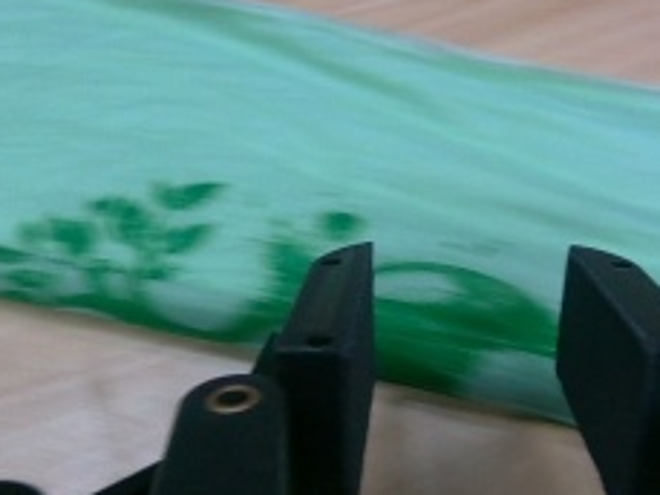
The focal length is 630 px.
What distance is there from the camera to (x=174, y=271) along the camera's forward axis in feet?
0.449

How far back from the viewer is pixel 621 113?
0.151m

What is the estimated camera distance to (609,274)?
8.6cm

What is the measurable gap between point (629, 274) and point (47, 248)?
0.118 metres

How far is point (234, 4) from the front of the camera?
0.184 meters

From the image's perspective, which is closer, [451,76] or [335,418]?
[335,418]

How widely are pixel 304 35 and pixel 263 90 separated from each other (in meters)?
0.023

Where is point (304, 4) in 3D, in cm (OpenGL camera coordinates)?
(-0.7, 6.9, -18.2)

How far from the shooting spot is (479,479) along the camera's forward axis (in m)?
0.107

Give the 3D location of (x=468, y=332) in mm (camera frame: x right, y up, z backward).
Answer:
(28, -17, -122)

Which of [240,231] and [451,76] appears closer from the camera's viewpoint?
[240,231]

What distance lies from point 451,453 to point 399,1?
0.421 feet

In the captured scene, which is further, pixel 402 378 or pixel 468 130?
pixel 468 130

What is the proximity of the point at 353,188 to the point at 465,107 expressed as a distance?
0.123ft

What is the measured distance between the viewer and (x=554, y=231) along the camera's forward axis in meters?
0.134

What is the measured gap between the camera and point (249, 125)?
0.158m

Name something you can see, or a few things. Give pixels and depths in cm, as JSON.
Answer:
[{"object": "bag", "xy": [448, 119], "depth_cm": 15.4}]

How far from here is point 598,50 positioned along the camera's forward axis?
164mm
